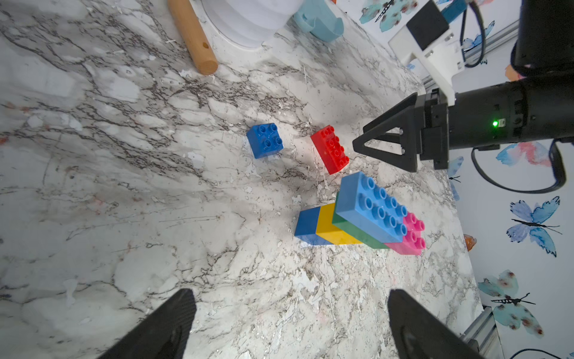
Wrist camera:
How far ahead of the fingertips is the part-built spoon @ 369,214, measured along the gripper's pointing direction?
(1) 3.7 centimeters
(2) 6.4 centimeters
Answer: (2)
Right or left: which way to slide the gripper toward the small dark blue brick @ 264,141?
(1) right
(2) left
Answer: (2)
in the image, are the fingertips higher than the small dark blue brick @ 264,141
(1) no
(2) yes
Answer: (1)
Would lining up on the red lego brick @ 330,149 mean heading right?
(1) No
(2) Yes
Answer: (2)
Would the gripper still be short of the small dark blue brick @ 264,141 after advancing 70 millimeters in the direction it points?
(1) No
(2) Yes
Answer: (2)
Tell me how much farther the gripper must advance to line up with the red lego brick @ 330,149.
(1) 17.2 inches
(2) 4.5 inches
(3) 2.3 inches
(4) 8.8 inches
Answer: (4)
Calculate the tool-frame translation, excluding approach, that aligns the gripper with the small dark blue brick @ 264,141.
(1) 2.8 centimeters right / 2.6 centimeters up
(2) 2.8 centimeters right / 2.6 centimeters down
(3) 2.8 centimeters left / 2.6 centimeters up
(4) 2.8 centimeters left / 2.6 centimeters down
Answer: (3)
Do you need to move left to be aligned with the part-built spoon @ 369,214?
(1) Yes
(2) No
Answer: (2)
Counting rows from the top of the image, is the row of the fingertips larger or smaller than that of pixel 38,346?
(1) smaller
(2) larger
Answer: (1)
